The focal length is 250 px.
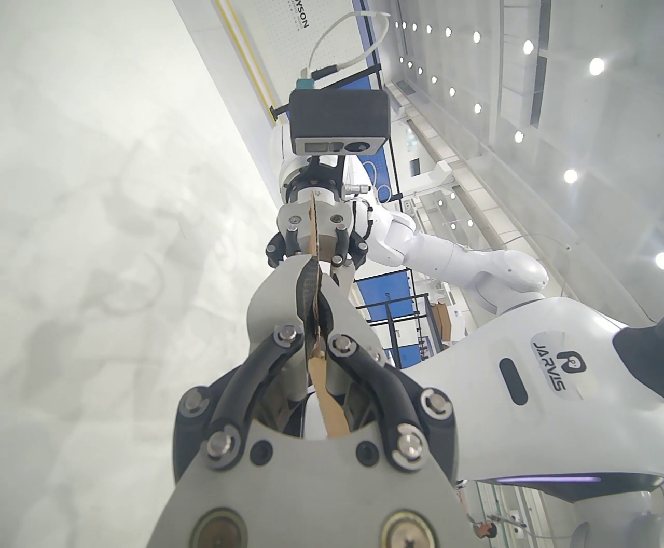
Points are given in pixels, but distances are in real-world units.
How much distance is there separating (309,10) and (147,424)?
2.987 meters

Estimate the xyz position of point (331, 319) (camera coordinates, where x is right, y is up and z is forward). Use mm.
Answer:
(6, -18, 107)

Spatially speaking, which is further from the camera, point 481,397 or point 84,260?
point 481,397

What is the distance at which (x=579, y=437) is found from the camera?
278 mm

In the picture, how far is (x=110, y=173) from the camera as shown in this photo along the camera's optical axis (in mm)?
248

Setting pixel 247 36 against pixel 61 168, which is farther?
pixel 247 36

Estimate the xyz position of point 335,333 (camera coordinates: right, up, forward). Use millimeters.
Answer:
(7, -21, 97)

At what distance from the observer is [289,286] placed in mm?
114

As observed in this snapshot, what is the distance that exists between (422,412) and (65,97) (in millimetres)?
370

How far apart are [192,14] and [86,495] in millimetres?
2524

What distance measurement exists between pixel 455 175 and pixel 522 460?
6718mm

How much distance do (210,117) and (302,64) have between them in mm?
2521

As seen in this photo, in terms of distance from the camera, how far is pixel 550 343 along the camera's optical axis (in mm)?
340

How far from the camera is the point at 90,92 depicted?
235 mm

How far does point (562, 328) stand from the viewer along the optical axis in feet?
1.154

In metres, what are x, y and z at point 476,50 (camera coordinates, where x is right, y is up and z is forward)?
(3.060, 4.375, 4.371)

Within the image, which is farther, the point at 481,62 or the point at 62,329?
the point at 481,62

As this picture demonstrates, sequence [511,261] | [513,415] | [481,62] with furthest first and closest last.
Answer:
[481,62], [511,261], [513,415]

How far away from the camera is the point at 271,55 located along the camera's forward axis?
225.2cm

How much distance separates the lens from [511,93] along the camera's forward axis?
409.3 cm

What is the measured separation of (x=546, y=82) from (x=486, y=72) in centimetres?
135.6

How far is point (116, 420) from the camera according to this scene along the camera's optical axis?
8.12 inches

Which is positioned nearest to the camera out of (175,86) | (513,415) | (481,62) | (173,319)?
(173,319)
